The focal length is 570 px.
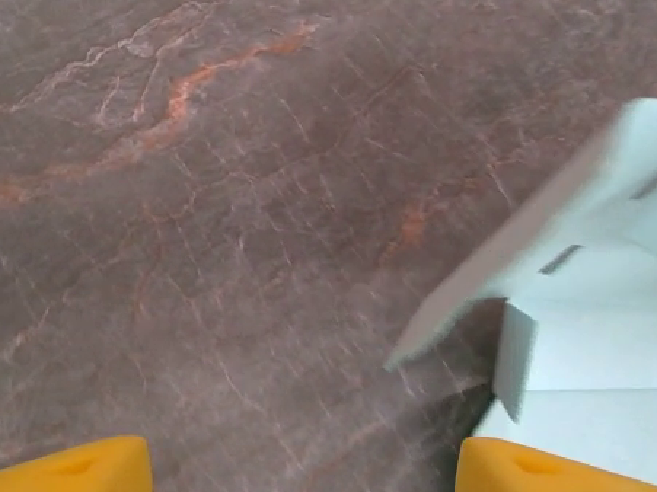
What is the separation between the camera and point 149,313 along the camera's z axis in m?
0.197

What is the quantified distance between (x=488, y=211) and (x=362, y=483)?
0.467 ft

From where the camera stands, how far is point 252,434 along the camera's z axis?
0.656 ft

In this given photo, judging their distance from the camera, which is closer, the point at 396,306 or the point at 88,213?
the point at 88,213

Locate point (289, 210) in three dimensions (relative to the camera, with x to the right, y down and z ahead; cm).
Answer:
(-1.6, -1.5, 23.5)

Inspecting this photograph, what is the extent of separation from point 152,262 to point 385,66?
0.505ft

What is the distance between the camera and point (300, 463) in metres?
0.204

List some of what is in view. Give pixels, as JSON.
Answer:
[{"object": "paper box", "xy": [653, 338]}]

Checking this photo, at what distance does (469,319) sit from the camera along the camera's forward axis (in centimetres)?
25.8

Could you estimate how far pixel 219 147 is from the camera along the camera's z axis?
230 mm

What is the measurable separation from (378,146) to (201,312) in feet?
0.376

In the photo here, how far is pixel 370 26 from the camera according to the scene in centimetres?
28.8

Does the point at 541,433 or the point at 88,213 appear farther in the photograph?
the point at 541,433

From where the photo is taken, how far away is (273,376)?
0.210 metres

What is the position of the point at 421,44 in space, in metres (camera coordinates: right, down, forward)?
(0.048, -0.104, 0.300)

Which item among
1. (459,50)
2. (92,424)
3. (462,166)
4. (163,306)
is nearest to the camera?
(92,424)

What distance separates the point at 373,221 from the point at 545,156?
12.1cm

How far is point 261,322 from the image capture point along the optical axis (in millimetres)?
214
